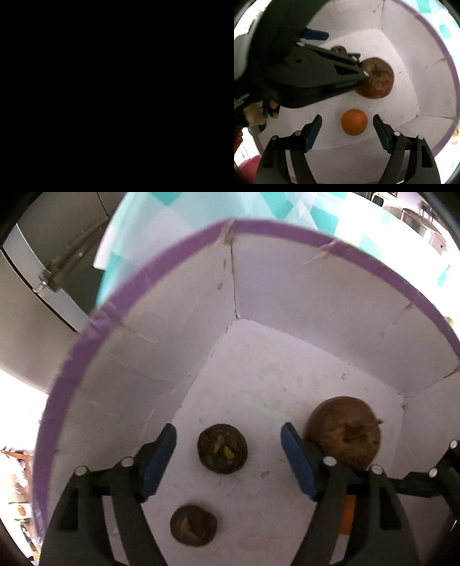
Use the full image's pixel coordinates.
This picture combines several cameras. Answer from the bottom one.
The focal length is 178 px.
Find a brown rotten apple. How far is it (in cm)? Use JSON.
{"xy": [345, 430], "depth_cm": 9.1}
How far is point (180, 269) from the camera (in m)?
0.088
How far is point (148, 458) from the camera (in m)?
0.076
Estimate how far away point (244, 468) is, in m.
0.138
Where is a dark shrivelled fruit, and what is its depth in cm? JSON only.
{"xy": [222, 452], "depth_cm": 12.4}
